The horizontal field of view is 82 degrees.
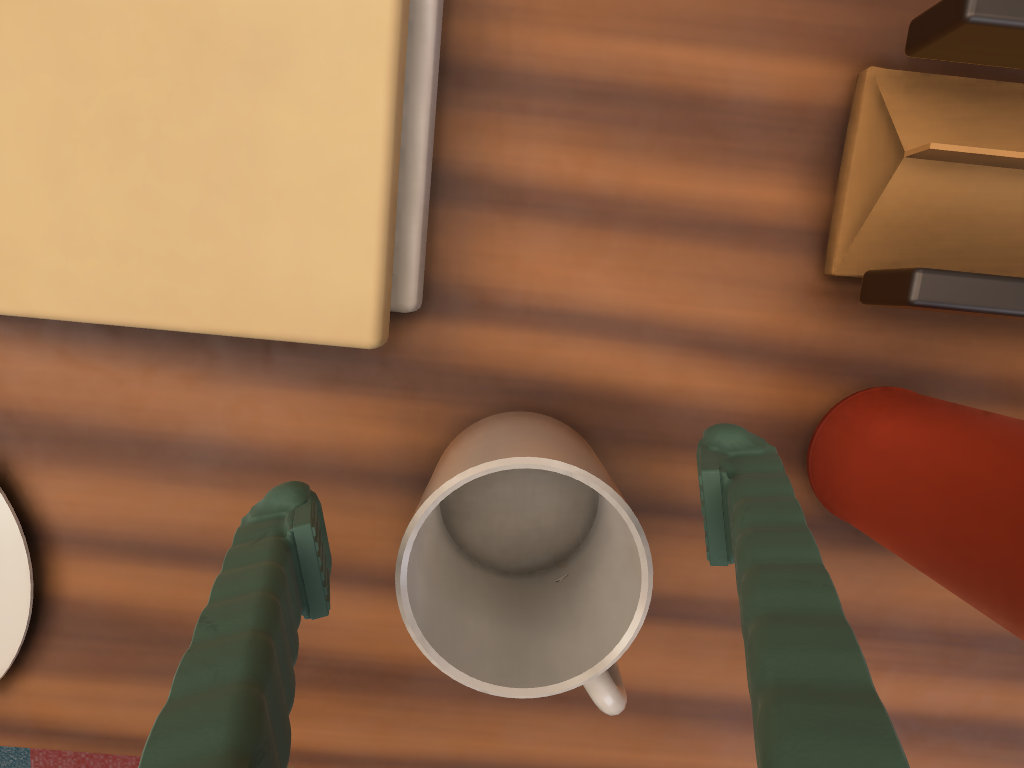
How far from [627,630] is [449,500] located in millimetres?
111

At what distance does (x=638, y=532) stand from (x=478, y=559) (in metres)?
0.12

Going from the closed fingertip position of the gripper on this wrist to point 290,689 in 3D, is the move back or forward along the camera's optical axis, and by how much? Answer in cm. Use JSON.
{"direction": "back", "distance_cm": 8.8}

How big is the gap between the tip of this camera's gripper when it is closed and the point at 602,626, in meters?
0.06

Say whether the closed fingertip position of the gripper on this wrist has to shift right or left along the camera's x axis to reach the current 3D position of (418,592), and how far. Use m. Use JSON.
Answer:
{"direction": "left", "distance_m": 0.035}

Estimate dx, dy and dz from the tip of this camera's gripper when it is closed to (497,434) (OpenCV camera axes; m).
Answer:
(-0.006, -0.025, 0.010)

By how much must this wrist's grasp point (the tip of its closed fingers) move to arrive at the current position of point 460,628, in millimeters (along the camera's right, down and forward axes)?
(-20, 51, 6)

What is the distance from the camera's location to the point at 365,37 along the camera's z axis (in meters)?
0.22

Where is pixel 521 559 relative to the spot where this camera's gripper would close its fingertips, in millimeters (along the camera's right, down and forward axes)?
(5, 42, 65)

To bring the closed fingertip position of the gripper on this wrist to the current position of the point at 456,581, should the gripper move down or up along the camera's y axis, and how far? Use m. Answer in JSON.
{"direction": "down", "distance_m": 0.042}

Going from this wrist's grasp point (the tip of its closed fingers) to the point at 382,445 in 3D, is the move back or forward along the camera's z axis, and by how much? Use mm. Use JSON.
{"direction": "forward", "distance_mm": 62}

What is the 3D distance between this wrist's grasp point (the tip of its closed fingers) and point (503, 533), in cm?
6.9

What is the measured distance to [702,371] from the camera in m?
0.29

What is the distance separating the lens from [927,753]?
321 mm

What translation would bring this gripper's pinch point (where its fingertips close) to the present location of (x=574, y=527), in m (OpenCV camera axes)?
(0.031, 0.025, 0.063)

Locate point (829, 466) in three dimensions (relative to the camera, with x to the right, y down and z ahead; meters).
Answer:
(0.147, 0.038, 0.275)

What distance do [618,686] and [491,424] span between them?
0.12 meters

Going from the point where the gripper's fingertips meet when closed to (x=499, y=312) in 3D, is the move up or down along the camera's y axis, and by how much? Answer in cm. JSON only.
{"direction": "up", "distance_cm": 8.0}

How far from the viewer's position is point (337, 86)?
8.74 inches

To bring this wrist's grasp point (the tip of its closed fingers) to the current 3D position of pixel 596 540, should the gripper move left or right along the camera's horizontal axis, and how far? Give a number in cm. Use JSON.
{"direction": "right", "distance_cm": 4.0}
